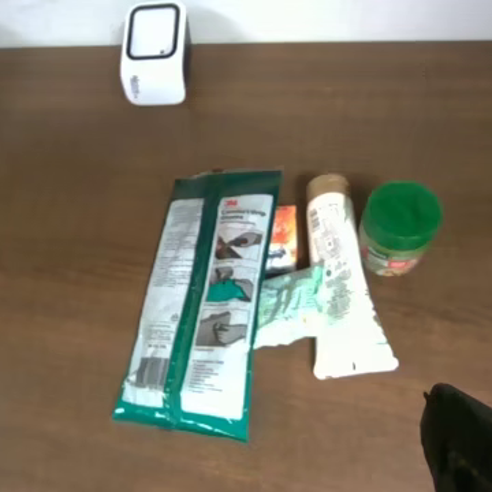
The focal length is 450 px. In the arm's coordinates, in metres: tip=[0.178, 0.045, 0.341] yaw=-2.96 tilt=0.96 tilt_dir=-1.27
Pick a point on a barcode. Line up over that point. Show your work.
Barcode: pixel (153, 371)
Spot straight below the gripper: (257, 479)
Gap right in the picture ≈ -0.095 m
Gap up in the picture ≈ 0.094 m
Picture right, in the arm's axes = (cos(yaw), sin(yaw)) = (cos(-2.96), sin(-2.96)) = (-0.984, -0.181)
Picture up, in the arm's axes = (-sin(yaw), cos(yaw)) = (0.181, -0.984)
Move = gap right × picture right + gap up × picture up = -0.095 × (-0.984, -0.181) + 0.094 × (0.181, -0.984) = (0.110, -0.075) m
Target = tip + move = (0.178, 0.045) + (0.110, -0.075) = (0.288, -0.030) m
Length of the move = √(0.110² + (-0.075)²) = 0.133 m
Lined up before the move (within 0.02 m)? 0.133 ≥ 0.02, so no
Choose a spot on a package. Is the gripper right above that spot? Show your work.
Package: pixel (204, 308)
Spot straight below the gripper: (257, 479)
Gap right in the picture ≈ -0.044 m
Gap up in the picture ≈ 0.153 m
Picture right, in the arm's axes = (cos(yaw), sin(yaw)) = (cos(-2.96), sin(-2.96)) = (-0.984, -0.181)
Picture up, in the arm's axes = (-sin(yaw), cos(yaw)) = (0.181, -0.984)
Move = gap right × picture right + gap up × picture up = -0.044 × (-0.984, -0.181) + 0.153 × (0.181, -0.984) = (0.071, -0.143) m
Target = tip + move = (0.178, 0.045) + (0.071, -0.143) = (0.249, -0.098) m
Length of the move = √(0.071² + (-0.143)²) = 0.160 m
Lined up (within 0.02 m)? 0.160 ≥ 0.02, so no
